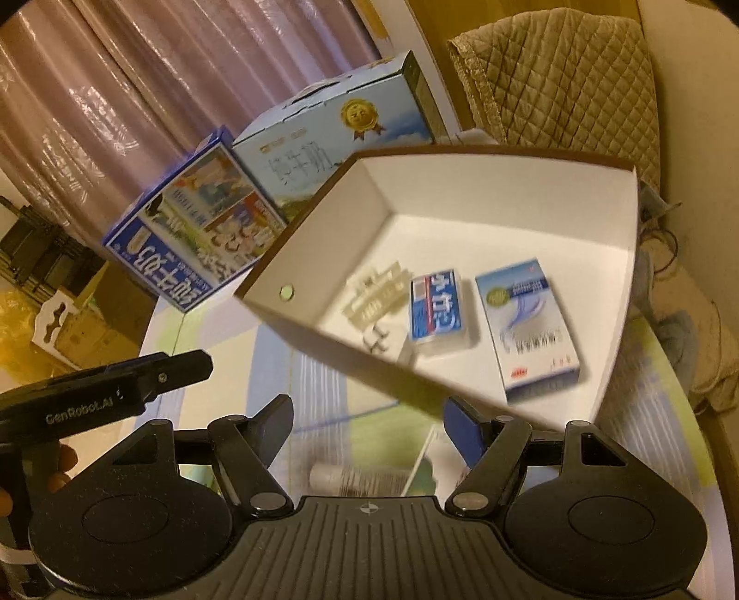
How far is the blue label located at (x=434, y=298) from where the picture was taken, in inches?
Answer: 13.1
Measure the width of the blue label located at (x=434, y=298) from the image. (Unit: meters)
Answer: 0.048
